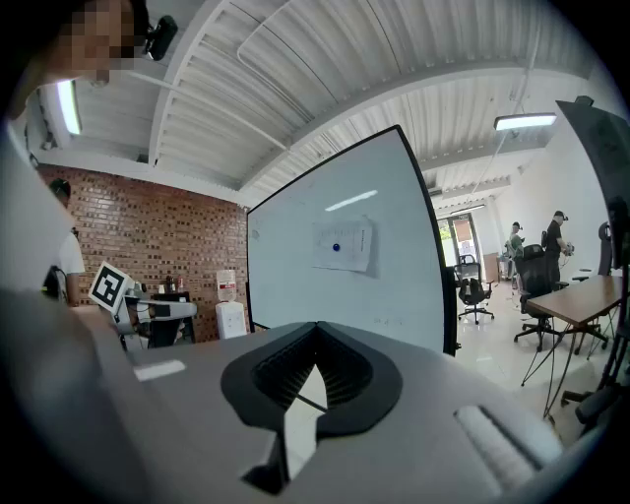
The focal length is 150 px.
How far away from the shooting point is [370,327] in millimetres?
498

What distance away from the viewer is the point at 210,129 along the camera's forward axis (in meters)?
1.165

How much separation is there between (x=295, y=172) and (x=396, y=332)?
7.917 feet

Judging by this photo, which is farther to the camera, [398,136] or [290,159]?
[290,159]

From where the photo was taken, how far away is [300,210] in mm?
752

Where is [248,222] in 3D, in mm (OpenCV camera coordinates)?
(-544, -215, 1128)

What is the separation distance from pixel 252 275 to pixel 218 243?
1407mm

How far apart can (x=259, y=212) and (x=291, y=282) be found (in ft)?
1.926

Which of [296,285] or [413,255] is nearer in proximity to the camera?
[413,255]

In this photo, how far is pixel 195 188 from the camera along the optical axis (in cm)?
177.2

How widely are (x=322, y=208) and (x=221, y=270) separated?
6.552 ft

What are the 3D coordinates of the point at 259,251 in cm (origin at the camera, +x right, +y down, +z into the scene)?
(-39.3, 1.4, 99.2)

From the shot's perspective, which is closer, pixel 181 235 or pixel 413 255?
pixel 413 255

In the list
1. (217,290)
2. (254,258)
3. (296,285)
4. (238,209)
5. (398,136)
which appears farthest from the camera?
(238,209)

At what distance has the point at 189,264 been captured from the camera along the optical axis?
1630mm

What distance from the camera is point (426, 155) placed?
172.6 centimetres

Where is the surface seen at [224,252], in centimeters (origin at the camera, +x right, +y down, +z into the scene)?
(-138.6, 4.5, 205.7)

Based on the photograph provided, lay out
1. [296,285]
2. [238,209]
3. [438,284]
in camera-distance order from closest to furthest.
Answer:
[438,284] → [296,285] → [238,209]

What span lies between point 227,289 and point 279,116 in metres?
2.134

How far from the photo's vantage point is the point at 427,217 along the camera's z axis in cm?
40.0

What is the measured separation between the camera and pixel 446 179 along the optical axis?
2.196 meters

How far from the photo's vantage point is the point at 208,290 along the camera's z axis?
5.792ft

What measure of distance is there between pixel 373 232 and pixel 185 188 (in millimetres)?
2534
